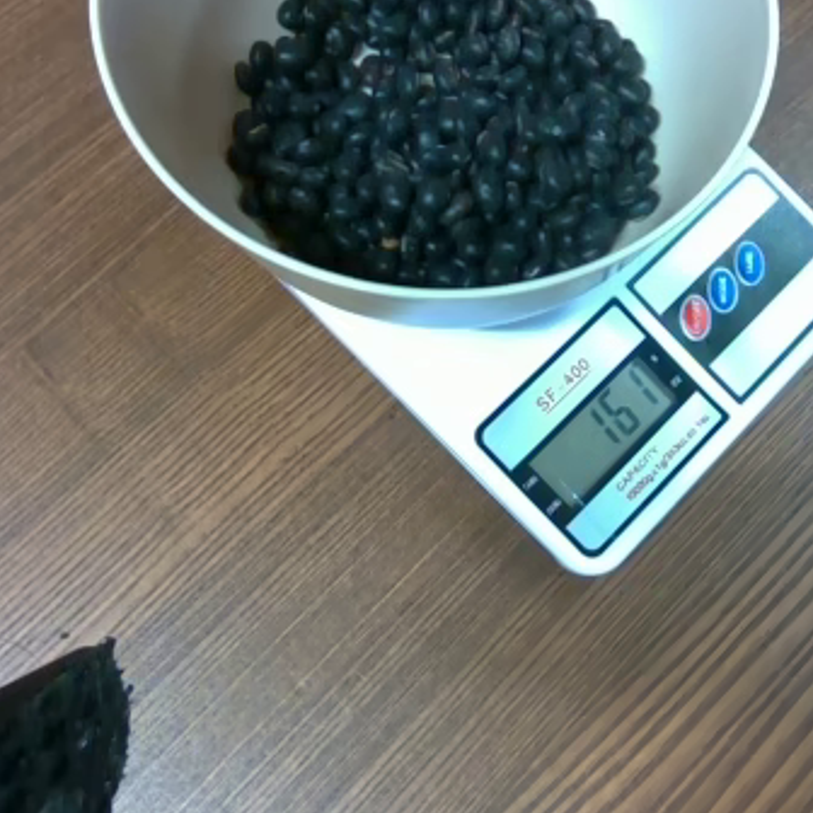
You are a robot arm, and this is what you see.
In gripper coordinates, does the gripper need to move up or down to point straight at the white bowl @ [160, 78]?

up

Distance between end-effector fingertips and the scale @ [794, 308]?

21.5 centimetres

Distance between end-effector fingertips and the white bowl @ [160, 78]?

18.3 centimetres

